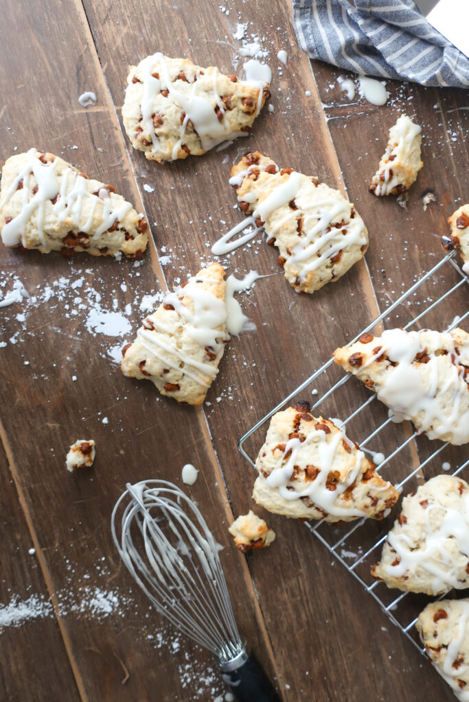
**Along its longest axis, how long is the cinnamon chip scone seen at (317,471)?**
Based on the photo, the length of the cinnamon chip scone seen at (317,471) is estimated at 91 mm.

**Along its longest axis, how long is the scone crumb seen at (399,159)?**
Based on the photo, the length of the scone crumb seen at (399,159) is estimated at 54 mm.

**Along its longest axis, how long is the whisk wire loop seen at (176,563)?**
Based on the photo, the length of the whisk wire loop seen at (176,563) is estimated at 138 mm.

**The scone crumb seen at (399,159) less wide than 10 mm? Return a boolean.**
false

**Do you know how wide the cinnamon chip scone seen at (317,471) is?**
To grasp the cinnamon chip scone seen at (317,471), the gripper must open about 64 mm.

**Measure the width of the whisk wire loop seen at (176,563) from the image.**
The real width of the whisk wire loop seen at (176,563) is roughly 59 mm.

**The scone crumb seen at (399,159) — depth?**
The scone crumb seen at (399,159) lies at roughly 499 mm from the camera.

